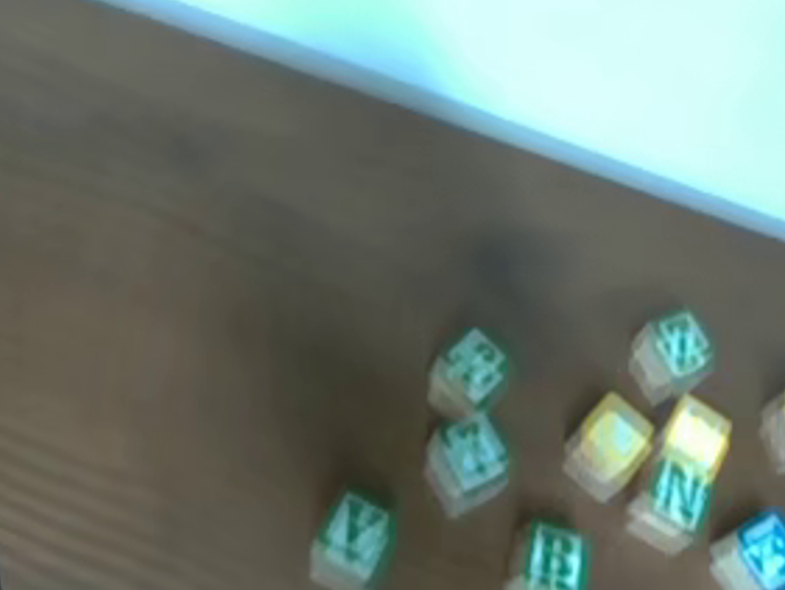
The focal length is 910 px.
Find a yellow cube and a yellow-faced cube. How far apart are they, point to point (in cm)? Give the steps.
Yellow cube: at (694, 440), depth ≈ 47.1 cm
Yellow-faced cube: at (607, 448), depth ≈ 45.9 cm
Gap across the image ≈ 4.7 cm
Depth gap = 47.1 - 45.9 = 1.2 cm
Distance = sqrt(gap across the image^2 + depth gap^2) = sqrt(4.7^2 + 1.2^2) = 4.9 cm
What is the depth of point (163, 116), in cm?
55.1
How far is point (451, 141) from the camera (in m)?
0.584
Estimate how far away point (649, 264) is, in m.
0.563
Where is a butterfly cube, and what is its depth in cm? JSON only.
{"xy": [758, 555], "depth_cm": 44.5}
